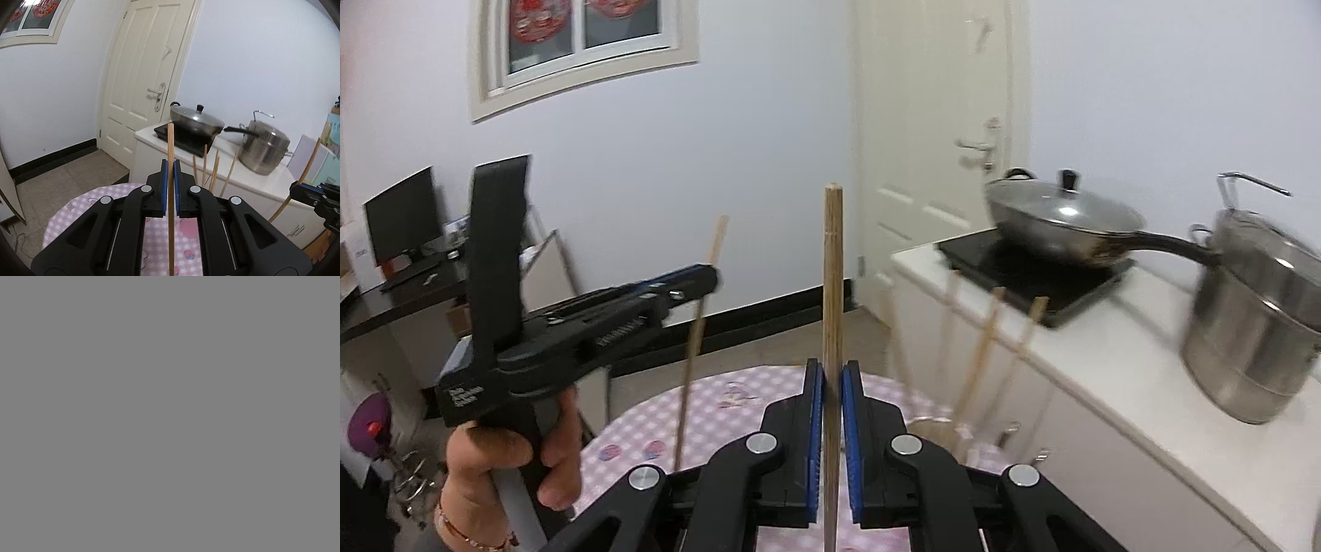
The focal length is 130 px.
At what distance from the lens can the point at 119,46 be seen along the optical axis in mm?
1153

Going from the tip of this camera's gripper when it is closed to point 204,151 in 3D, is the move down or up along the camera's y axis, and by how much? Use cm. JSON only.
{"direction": "down", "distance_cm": 5.4}

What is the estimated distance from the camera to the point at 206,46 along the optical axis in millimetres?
818

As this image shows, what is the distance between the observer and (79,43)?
863 mm

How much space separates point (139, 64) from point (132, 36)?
375 millimetres

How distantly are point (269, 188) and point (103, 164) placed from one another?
1.571 meters

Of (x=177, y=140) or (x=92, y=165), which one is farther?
(x=92, y=165)

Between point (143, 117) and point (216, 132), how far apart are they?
0.756m

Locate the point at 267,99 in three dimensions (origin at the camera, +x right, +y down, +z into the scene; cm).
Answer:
(67.2, -22.5, 72.1)

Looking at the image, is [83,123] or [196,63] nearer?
[196,63]

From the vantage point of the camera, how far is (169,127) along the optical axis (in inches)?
5.88

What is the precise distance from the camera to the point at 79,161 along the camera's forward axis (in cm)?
126.7

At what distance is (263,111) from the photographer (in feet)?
2.467

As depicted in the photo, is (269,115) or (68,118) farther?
(68,118)

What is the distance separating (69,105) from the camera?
1100 mm

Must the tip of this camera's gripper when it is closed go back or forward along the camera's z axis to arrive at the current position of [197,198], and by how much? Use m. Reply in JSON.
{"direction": "back", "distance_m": 0.060}

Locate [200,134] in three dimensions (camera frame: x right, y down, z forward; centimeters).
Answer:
(14.3, 1.6, 63.8)

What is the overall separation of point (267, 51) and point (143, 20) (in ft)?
3.849

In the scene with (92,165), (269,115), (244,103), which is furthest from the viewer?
(92,165)

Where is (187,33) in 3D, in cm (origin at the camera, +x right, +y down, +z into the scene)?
(13.2, -78.6, 84.0)

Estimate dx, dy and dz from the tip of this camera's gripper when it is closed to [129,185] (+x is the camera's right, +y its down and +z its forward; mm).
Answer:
(-140, 150, 276)

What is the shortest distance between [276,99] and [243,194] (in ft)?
2.300

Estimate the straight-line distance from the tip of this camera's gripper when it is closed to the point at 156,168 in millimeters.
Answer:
512

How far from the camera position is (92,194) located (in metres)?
0.316

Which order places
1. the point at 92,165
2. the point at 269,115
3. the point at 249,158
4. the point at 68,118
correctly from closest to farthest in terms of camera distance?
1. the point at 249,158
2. the point at 269,115
3. the point at 68,118
4. the point at 92,165

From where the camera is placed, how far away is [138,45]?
105.5cm

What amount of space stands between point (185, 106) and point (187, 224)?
858 mm
